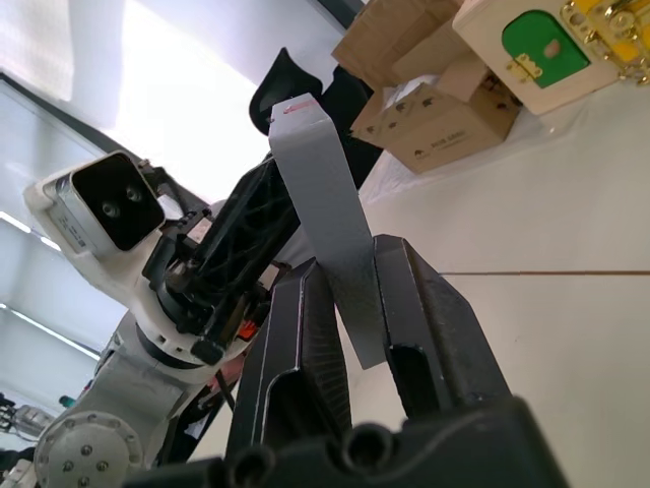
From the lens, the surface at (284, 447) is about 5.6 cm away.
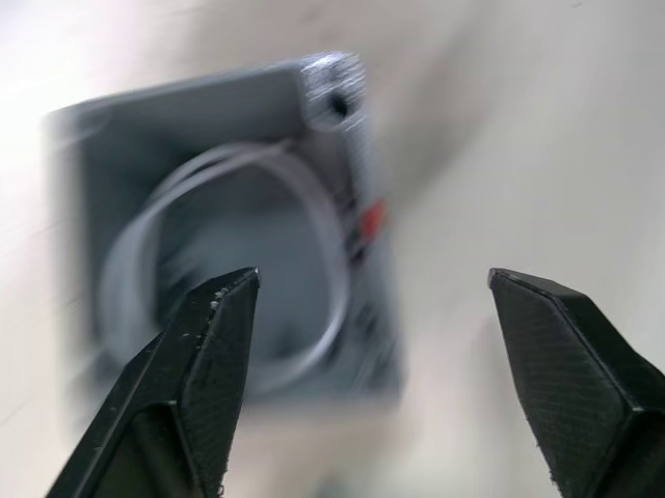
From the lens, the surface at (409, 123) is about 12.9 cm away.
